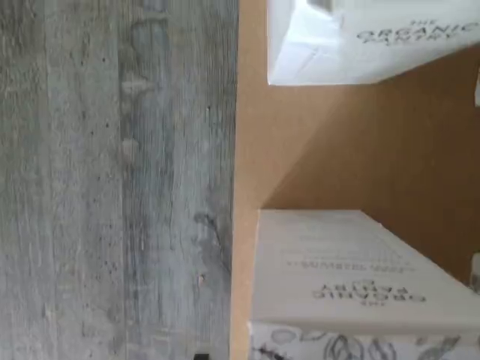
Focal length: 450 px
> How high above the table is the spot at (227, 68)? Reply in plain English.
Relative to the table, the height of the spot at (227, 68) is 0 mm.
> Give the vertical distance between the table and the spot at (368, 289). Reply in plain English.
The spot at (368, 289) is 233 mm above the table.
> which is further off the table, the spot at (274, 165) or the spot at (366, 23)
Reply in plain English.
Of the spot at (274, 165) and the spot at (366, 23), the spot at (366, 23) is higher.
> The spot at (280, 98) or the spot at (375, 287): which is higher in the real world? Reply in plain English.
Of the spot at (280, 98) and the spot at (375, 287), the spot at (375, 287) is higher.
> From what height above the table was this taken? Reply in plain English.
The camera is 356 mm above the table.
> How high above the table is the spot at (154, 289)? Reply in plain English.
Measured up from the table, the spot at (154, 289) is at 0 mm.
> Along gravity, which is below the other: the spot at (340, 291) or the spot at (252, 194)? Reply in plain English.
The one that's lower is the spot at (252, 194).
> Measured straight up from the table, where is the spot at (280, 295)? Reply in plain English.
The spot at (280, 295) is 237 mm above the table.
